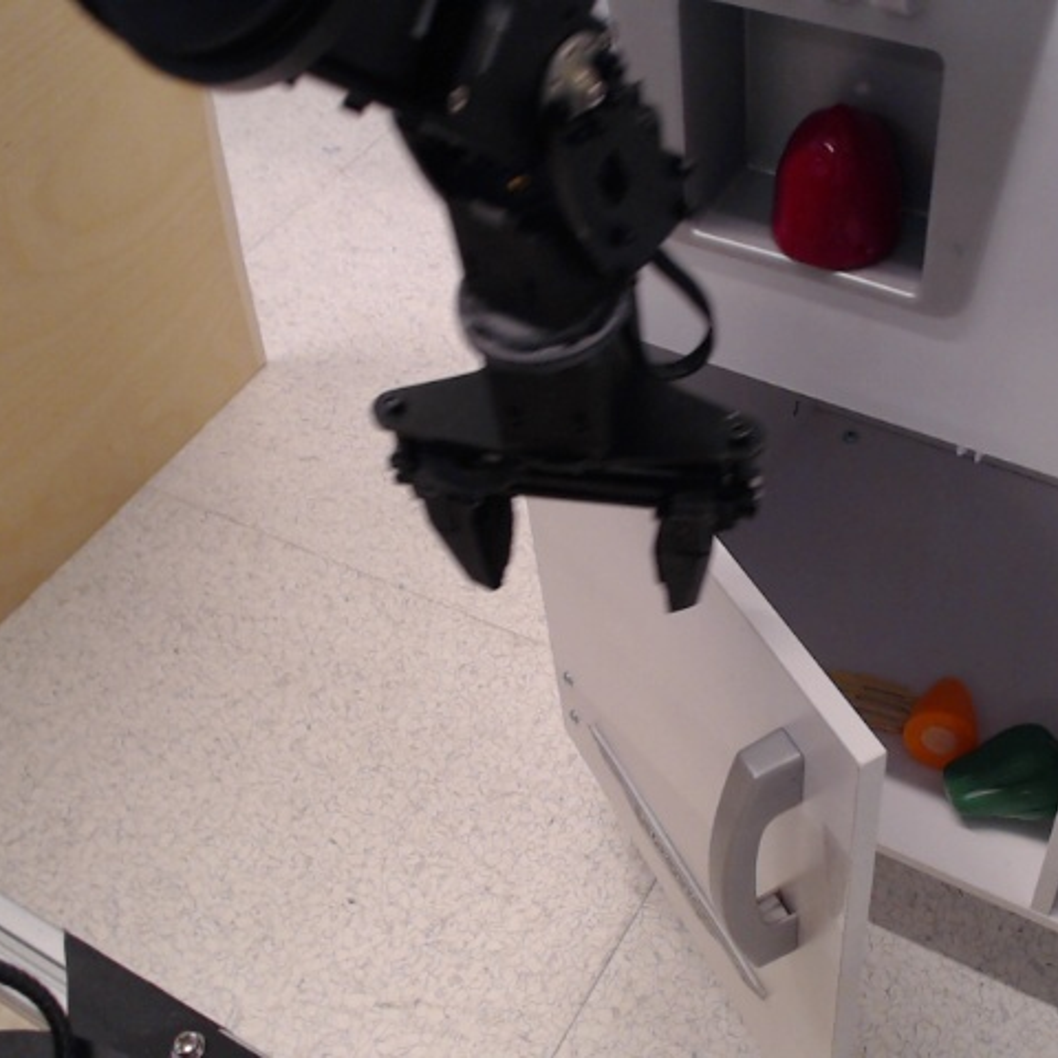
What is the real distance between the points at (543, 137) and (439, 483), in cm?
13.0
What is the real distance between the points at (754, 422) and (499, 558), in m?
0.097
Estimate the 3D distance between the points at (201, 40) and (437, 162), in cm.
10.9
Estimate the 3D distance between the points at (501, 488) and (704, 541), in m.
0.058
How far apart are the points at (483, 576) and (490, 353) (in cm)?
10.5
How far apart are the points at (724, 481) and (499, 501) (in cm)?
7.4
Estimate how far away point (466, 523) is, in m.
0.367
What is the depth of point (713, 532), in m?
0.359
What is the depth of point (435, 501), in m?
0.360
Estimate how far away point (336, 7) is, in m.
0.181
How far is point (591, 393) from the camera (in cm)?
32.0
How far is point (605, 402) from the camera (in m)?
0.325
